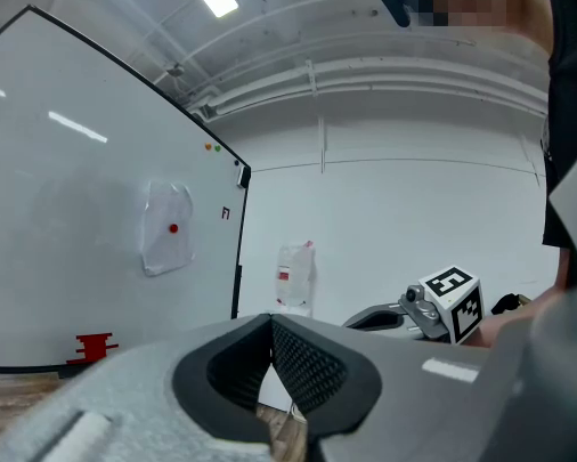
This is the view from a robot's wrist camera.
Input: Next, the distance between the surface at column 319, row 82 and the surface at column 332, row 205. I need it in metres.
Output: 1.21 m
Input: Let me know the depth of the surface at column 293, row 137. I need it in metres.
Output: 1.87 m
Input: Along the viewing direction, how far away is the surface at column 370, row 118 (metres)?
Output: 1.58 m
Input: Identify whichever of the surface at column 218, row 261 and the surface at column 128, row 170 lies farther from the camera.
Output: the surface at column 218, row 261
